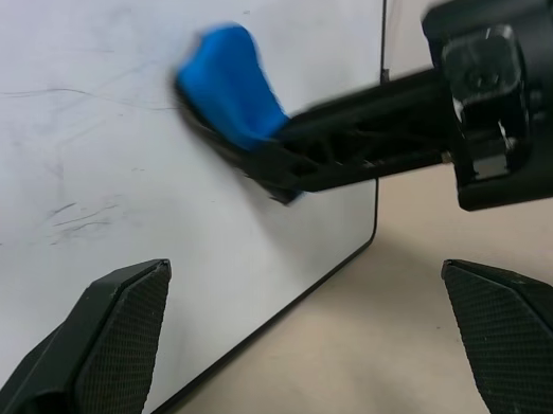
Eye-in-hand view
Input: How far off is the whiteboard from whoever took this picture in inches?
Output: 4.4
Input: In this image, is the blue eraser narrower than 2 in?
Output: yes
